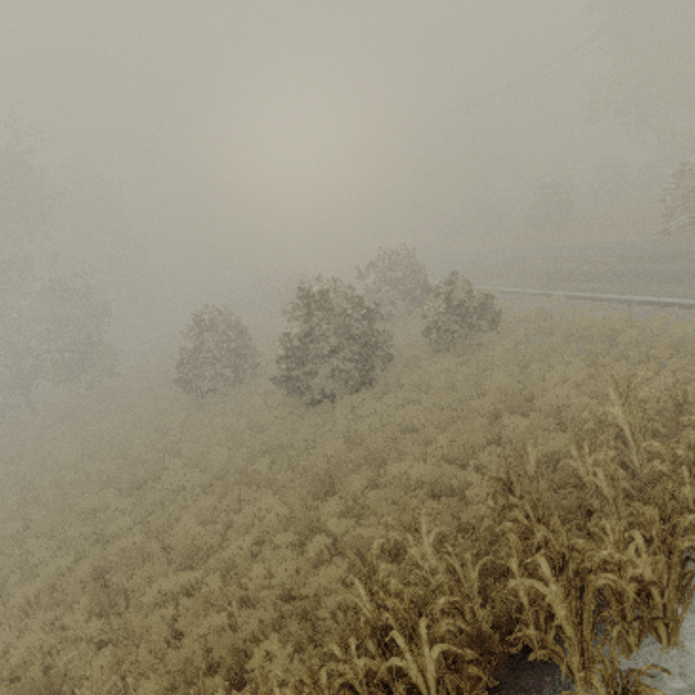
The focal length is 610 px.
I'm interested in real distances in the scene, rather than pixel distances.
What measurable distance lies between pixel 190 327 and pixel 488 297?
1258 centimetres

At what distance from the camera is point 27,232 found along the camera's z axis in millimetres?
34568

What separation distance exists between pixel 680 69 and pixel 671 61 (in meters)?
2.29

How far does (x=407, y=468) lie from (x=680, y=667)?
6.16 meters

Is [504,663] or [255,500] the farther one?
[255,500]

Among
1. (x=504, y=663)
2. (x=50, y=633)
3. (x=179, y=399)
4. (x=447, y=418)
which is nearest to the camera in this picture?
(x=504, y=663)

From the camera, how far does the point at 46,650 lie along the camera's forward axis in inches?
378

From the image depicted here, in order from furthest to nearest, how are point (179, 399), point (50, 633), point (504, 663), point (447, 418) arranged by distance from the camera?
point (179, 399) → point (447, 418) → point (50, 633) → point (504, 663)

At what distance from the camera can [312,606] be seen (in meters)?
8.66

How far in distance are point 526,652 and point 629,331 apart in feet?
32.0

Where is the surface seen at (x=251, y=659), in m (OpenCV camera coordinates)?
(-1.21, 3.96, 7.56)

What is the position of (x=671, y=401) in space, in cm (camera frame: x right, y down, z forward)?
(512, 87, 969)

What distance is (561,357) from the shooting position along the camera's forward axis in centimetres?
1545

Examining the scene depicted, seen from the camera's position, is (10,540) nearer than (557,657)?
No

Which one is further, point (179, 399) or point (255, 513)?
point (179, 399)

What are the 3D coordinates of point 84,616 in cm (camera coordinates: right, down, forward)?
(-445, 456, 1008)

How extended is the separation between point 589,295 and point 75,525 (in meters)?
17.5

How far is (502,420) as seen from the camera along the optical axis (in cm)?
1314

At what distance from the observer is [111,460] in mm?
20491

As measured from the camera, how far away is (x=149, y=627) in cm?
933
